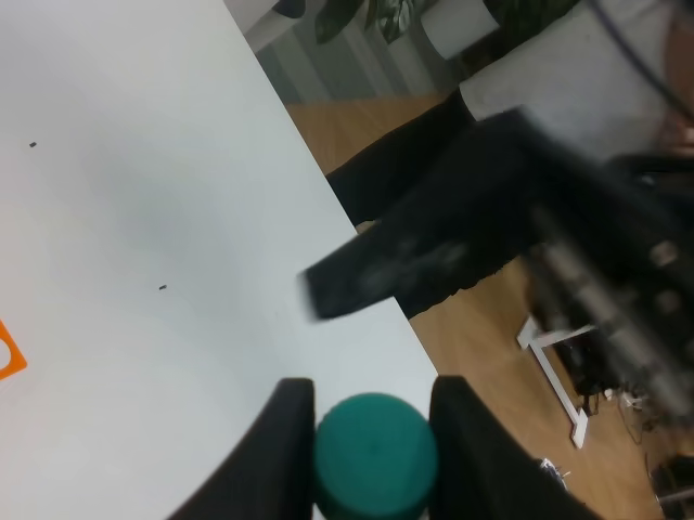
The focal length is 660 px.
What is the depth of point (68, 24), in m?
0.477
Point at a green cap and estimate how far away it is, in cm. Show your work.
Location: (374, 446)
Opposite edges: (313, 456), (437, 456)
Apparent size = 437 − 313 = 124 px
True size ≈ 2.0 cm
Depth = focal length × true size / apparent size = 660 × 2.0 / 124 = 10.6 cm
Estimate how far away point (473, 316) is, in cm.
279.2
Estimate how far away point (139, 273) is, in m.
0.429
